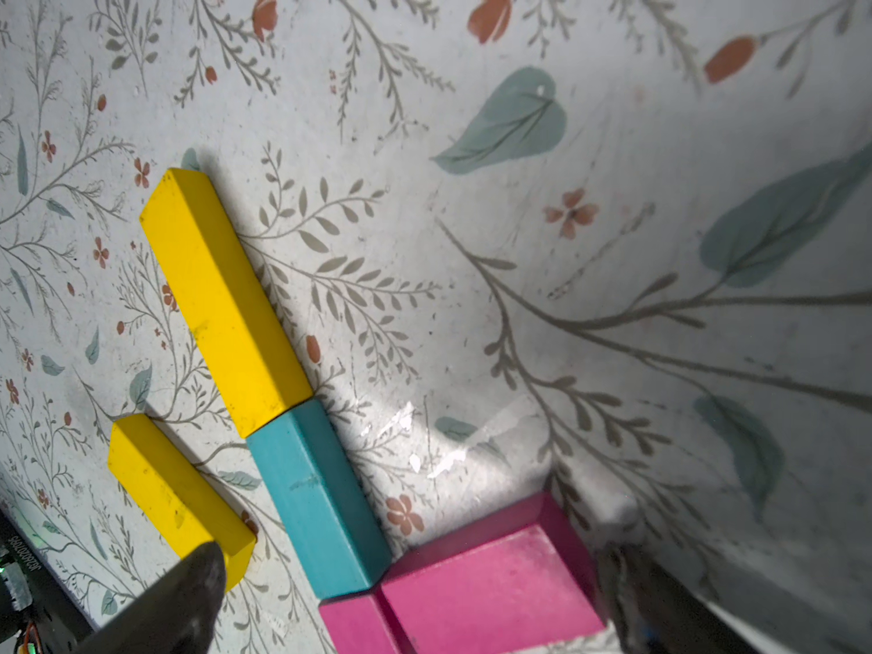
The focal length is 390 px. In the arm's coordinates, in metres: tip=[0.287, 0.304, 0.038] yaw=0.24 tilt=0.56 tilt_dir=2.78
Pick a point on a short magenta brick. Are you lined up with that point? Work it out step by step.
Short magenta brick: at (365, 640)
Where the gripper would land: (470, 504)
Offset right in the image ~ -0.030 m
Offset up in the image ~ -0.047 m
Image right, in the arm's axes = (cos(yaw), sin(yaw)) = (cos(0.24), sin(0.24)) = (0.971, 0.238)
Image up, in the arm's axes = (-sin(yaw), cos(yaw)) = (-0.238, 0.971)
Move = offset right * image right + offset up * image up = -0.030 * (0.971, 0.238) + (-0.047) * (-0.238, 0.971) = (-0.018, -0.053) m
Target = tip + move = (0.287, 0.304) + (-0.018, -0.053) = (0.269, 0.251) m
Distance to move = sqrt((-0.018)**2 + (-0.053)**2) = 0.056 m
Lined up (within 0.02 m)? 0.056 >= 0.02, so no
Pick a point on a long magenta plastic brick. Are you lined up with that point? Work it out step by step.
Long magenta plastic brick: at (489, 594)
Where the gripper would land: (470, 504)
Offset right in the image ~ 0.012 m
Offset up in the image ~ -0.014 m
Image right, in the arm's axes = (cos(yaw), sin(yaw)) = (cos(0.24), sin(0.24)) = (0.971, 0.238)
Image up, in the arm's axes = (-sin(yaw), cos(yaw)) = (-0.238, 0.971)
Move = offset right * image right + offset up * image up = 0.012 * (0.971, 0.238) + (-0.014) * (-0.238, 0.971) = (0.015, -0.011) m
Target = tip + move = (0.287, 0.304) + (0.015, -0.011) = (0.302, 0.293) m
Distance to move = sqrt(0.015**2 + (-0.011)**2) = 0.019 m
Lined up (within 0.02 m)? 0.019 < 0.02, so yes
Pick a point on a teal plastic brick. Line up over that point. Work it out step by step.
Teal plastic brick: at (317, 495)
Where the gripper would land: (470, 504)
Offset right in the image ~ -0.048 m
Offset up in the image ~ -0.002 m
Image right, in the arm's axes = (cos(yaw), sin(yaw)) = (cos(0.24), sin(0.24)) = (0.971, 0.238)
Image up, in the arm's axes = (-sin(yaw), cos(yaw)) = (-0.238, 0.971)
Move = offset right * image right + offset up * image up = -0.048 * (0.971, 0.238) + (-0.002) * (-0.238, 0.971) = (-0.046, -0.013) m
Target = tip + move = (0.287, 0.304) + (-0.046, -0.013) = (0.241, 0.291) m
Distance to move = sqrt((-0.046)**2 + (-0.013)**2) = 0.048 m
Lined up before moving (within 0.02 m)? 0.048 >= 0.02, so no
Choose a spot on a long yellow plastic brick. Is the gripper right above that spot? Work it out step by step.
Long yellow plastic brick: at (224, 303)
Where the gripper would land: (470, 504)
Offset right in the image ~ -0.084 m
Offset up in the image ~ 0.056 m
Image right, in the arm's axes = (cos(yaw), sin(yaw)) = (cos(0.24), sin(0.24)) = (0.971, 0.238)
Image up, in the arm's axes = (-sin(yaw), cos(yaw)) = (-0.238, 0.971)
Move = offset right * image right + offset up * image up = -0.084 * (0.971, 0.238) + 0.056 * (-0.238, 0.971) = (-0.095, 0.034) m
Target = tip + move = (0.287, 0.304) + (-0.095, 0.034) = (0.192, 0.338) m
Distance to move = sqrt((-0.095)**2 + 0.034**2) = 0.101 m
Lined up (within 0.02 m)? 0.101 >= 0.02, so no
